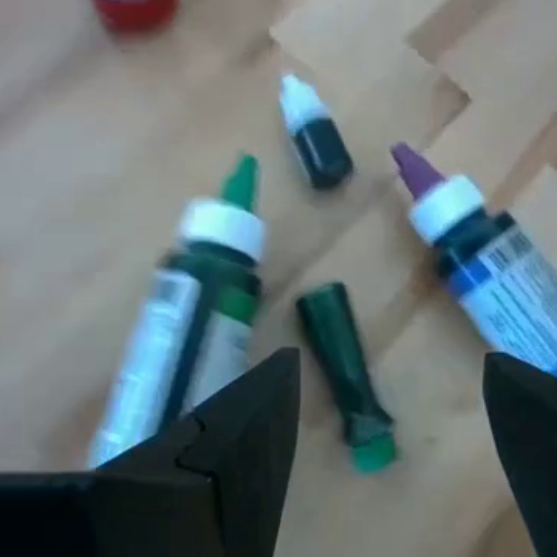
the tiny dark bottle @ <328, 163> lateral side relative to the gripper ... left
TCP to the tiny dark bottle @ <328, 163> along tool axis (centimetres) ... 9.7
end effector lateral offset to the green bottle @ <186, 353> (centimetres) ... 5.7 left
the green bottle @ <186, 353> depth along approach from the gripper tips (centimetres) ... 3.3
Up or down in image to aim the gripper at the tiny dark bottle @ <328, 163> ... up
